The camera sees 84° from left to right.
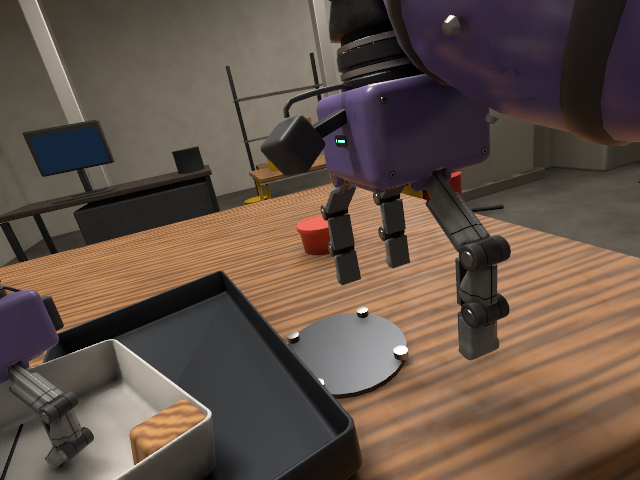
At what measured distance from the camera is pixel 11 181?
17.994ft

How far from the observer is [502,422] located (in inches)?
11.92

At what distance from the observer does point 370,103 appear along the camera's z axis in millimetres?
182

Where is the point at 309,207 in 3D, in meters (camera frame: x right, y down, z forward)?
(-0.034, -0.104, 1.133)

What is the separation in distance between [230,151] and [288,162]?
6.728 m

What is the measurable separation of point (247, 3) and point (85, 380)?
7038mm

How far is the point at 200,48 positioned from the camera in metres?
5.940

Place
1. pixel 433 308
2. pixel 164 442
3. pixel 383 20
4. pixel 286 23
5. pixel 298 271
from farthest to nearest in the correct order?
pixel 286 23 > pixel 298 271 > pixel 433 308 > pixel 164 442 > pixel 383 20

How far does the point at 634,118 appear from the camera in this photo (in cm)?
9.7

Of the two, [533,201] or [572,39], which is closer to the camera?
[572,39]

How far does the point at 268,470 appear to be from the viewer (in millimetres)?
293

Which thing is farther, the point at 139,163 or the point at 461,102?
the point at 139,163

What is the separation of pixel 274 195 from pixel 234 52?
8.772 feet

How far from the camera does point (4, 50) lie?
5.161 metres

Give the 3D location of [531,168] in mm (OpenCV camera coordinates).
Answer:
(2243, -758, 3748)

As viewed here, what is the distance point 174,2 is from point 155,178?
387.2 cm

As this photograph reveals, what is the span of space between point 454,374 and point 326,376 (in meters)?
0.134

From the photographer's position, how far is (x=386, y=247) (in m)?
0.342

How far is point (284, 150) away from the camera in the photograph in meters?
0.186

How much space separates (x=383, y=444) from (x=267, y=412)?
117mm

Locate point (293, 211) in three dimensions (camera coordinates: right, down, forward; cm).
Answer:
(-8.4, -9.1, 112.3)

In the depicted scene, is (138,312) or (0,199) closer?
(138,312)

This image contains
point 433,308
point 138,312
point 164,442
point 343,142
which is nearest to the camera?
point 343,142
